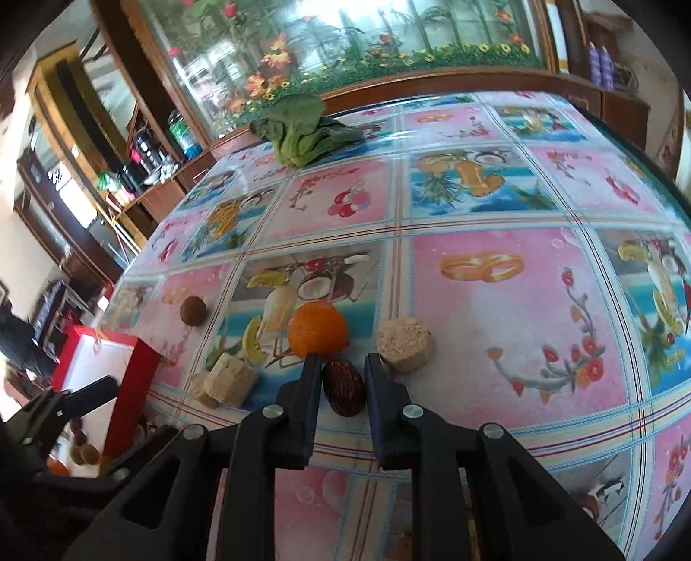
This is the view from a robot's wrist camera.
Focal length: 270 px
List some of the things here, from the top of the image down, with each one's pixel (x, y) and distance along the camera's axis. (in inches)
green leafy vegetable: [295, 125]; 11.5 in
beige round candy: [193, 312]; 7.6 in
orange tangerine: [317, 327]; 5.1 in
beige round candy: [406, 344]; 4.8 in
beige candy block: [198, 379]; 5.8 in
beige candy block: [230, 380]; 5.3 in

